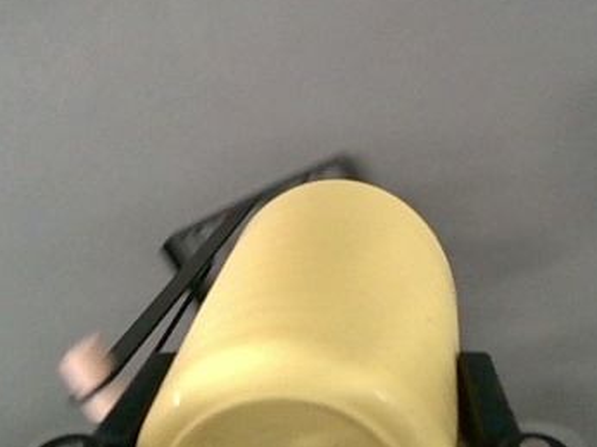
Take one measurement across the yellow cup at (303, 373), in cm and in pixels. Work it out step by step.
Physical size ~ 5.7 cm
Edge pixels: (168, 373), (456, 373)
Size in pixels = 456 - 168 = 288 px
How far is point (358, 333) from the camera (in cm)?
12.3
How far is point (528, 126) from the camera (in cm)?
35.7
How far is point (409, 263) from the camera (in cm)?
16.2
